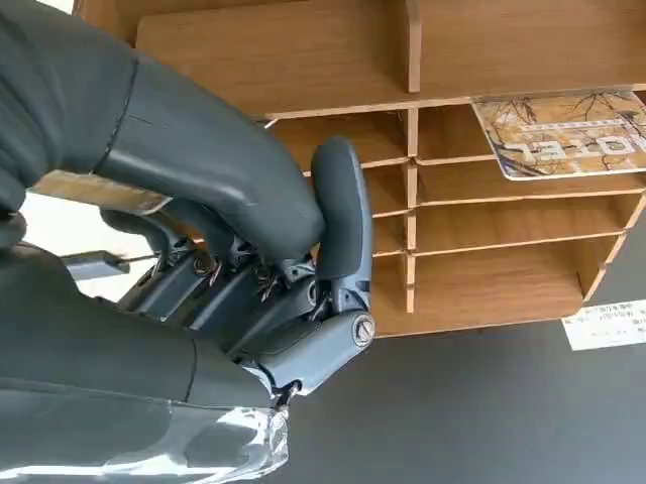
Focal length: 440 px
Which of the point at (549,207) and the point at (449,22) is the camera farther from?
point at (549,207)
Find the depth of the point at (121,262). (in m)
0.501
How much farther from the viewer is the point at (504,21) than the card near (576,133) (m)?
0.027
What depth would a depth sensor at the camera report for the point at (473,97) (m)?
0.148
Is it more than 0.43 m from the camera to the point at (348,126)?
no
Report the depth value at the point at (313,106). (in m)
0.148
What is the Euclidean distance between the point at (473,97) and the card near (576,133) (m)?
0.035
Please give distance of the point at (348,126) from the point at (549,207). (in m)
0.104
